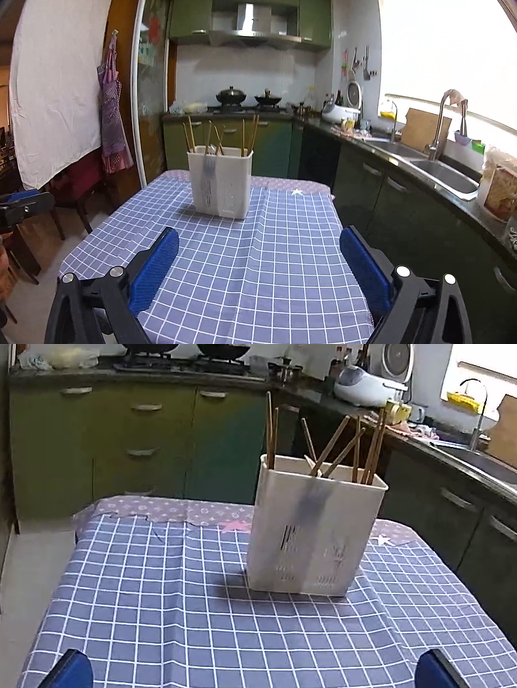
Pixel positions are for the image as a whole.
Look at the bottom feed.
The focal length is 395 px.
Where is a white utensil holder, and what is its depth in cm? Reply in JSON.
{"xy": [315, 531], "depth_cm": 44.6}
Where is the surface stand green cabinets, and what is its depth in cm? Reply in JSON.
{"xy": [128, 447], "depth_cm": 175.1}
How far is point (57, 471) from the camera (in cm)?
166.5
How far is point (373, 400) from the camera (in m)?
1.631
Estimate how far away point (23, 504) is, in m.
1.676
